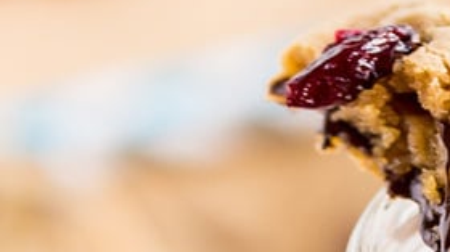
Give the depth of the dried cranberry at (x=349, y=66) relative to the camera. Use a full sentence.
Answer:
The z-distance from the camera to the dried cranberry at (x=349, y=66) is 31.1 centimeters.
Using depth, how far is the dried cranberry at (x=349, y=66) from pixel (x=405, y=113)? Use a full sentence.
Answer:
The direct distance between the dried cranberry at (x=349, y=66) and pixel (x=405, y=113) works out to 0.9 centimeters.
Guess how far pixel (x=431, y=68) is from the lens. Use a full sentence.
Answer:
Judging by eye, pixel (x=431, y=68) is 30.9 centimeters from the camera.
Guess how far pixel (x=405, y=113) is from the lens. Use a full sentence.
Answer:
Pixel (x=405, y=113) sits 31.6 centimeters from the camera.
